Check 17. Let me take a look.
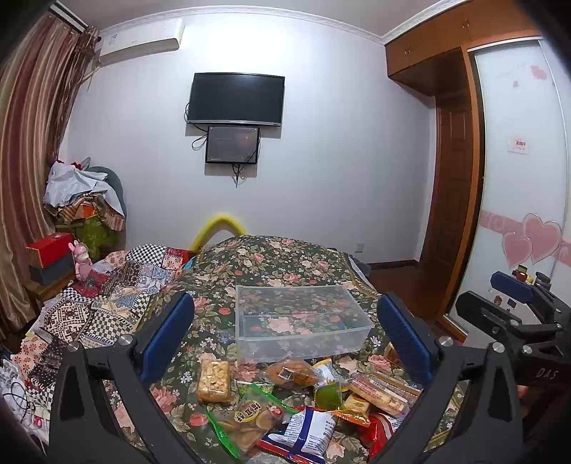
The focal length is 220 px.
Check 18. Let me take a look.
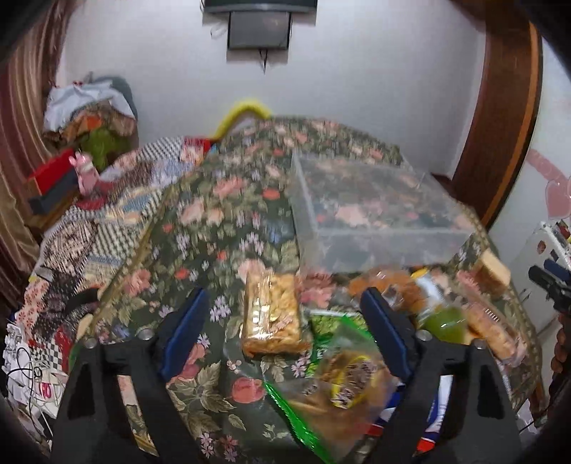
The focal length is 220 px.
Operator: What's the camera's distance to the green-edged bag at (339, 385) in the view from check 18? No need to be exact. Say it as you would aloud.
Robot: Eleven centimetres.
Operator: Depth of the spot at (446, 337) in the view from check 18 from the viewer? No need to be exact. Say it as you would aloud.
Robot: Fifteen centimetres.
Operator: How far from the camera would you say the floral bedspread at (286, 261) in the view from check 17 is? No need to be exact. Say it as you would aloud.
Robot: Eighty-eight centimetres.
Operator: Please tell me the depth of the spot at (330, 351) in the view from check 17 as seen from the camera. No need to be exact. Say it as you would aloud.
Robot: Thirty-seven centimetres.
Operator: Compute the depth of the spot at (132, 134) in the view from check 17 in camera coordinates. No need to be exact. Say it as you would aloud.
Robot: One hundred thirty-four centimetres.
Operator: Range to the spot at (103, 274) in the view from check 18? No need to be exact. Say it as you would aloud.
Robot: Forty-one centimetres.
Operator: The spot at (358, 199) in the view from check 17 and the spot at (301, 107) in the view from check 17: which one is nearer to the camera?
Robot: The spot at (301, 107) in the view from check 17.
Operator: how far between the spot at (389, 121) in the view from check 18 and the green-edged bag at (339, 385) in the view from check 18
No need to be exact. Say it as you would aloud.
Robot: One hundred ninety-four centimetres.
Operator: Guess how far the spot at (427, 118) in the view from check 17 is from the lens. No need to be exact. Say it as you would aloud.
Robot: One hundred eighty-eight centimetres.
